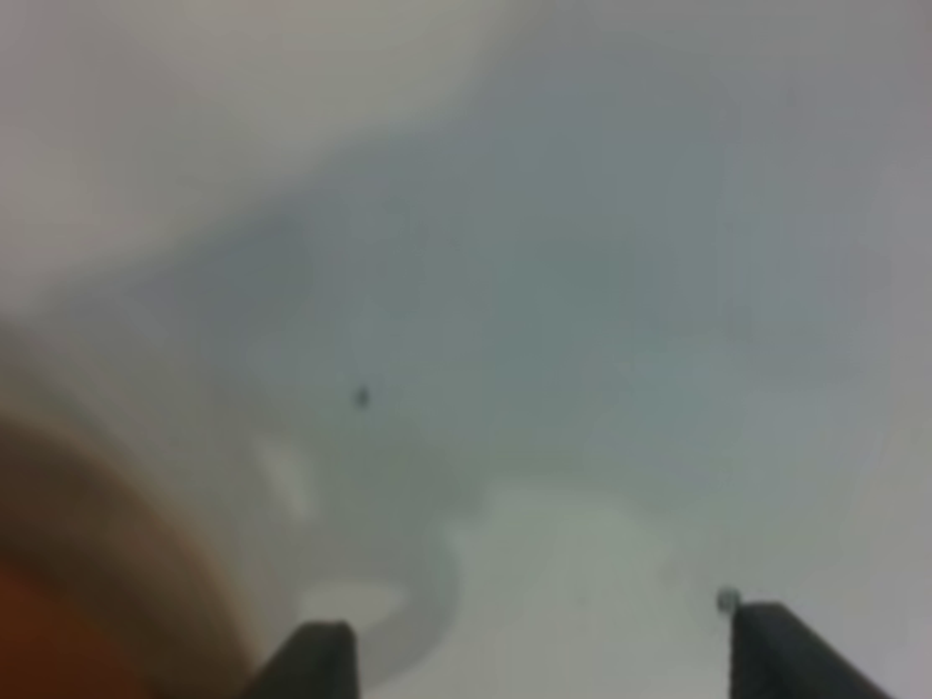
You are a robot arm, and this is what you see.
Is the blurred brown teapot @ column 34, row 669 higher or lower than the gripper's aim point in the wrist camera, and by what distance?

22 millimeters down.

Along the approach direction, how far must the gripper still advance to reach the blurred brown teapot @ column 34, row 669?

Roughly 29 millimeters.

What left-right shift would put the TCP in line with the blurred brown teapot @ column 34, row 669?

71 millimeters to the left.

